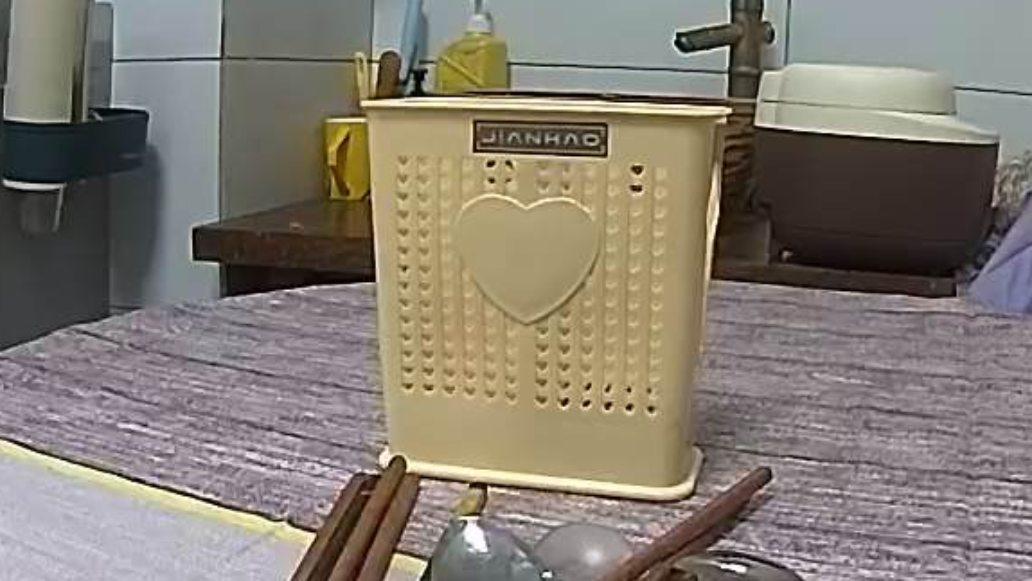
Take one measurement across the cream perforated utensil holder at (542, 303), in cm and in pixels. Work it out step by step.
True size ≈ 13.2 cm
Edges: (377, 288), (704, 303)
Size in pixels = √((704 - 377)² + (303 - 288)²) = 327 px
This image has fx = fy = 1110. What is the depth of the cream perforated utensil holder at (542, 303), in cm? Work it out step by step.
Distance = focal length × true size / size in pixels = 1110 × 13.2 / 327 = 44.8 cm
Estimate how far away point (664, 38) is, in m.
1.47
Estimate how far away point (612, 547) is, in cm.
36.0
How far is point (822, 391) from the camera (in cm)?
59.1
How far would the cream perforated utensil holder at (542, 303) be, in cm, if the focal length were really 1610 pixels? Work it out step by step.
Distance = focal length × true size / size in pixels = 1610 × 13.2 / 327 = 65.0 cm
